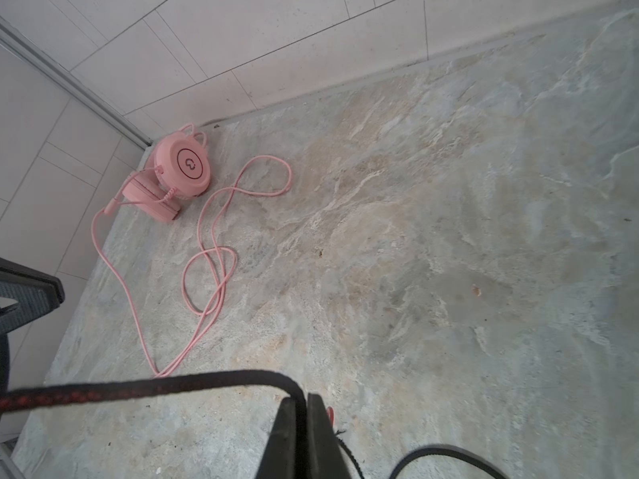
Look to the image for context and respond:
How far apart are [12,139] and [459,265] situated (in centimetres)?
85.8

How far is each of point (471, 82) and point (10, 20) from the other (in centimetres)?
83.6

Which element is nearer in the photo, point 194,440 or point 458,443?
point 458,443

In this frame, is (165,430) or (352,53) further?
(352,53)

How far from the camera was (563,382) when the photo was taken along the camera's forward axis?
0.726 ft

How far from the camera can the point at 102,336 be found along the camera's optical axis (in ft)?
1.607

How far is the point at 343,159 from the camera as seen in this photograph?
409 mm

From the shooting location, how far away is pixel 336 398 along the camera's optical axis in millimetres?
281

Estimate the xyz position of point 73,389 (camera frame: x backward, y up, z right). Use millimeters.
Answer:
(-58, -33, -59)

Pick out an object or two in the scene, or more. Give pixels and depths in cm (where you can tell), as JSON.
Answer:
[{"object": "pink cable", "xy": [213, 256]}, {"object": "pink headphones", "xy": [180, 172], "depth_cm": 46.2}, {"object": "black-and-red cable", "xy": [97, 391]}]

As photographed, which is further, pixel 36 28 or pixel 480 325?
pixel 36 28

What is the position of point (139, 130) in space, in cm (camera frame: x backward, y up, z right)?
(-73.9, 28.3, -50.7)

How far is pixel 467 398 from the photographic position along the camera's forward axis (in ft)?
0.785

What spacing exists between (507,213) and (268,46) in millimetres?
435

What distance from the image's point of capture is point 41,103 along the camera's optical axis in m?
0.579

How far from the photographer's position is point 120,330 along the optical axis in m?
0.472

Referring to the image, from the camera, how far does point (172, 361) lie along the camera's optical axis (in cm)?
38.1

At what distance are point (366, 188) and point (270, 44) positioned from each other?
11.70 inches
